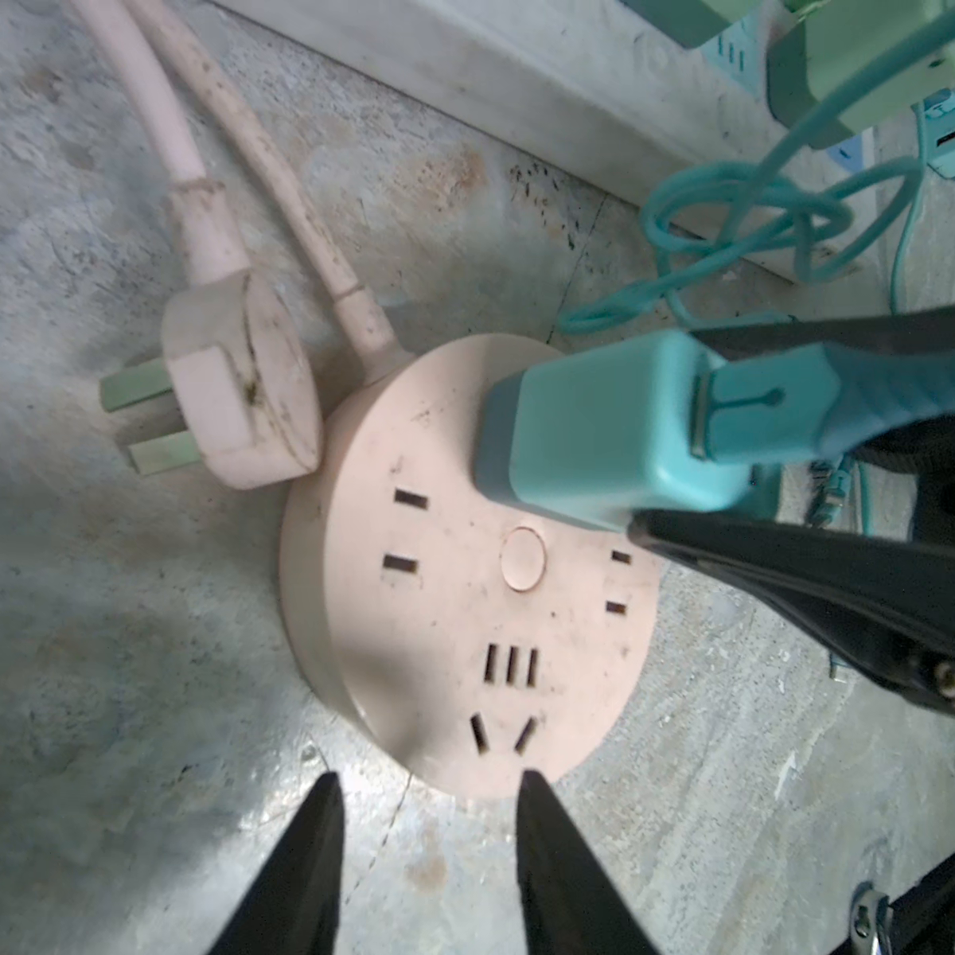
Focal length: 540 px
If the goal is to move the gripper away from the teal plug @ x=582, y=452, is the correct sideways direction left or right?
Left.
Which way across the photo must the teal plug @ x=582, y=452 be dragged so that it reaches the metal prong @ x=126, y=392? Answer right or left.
Left.
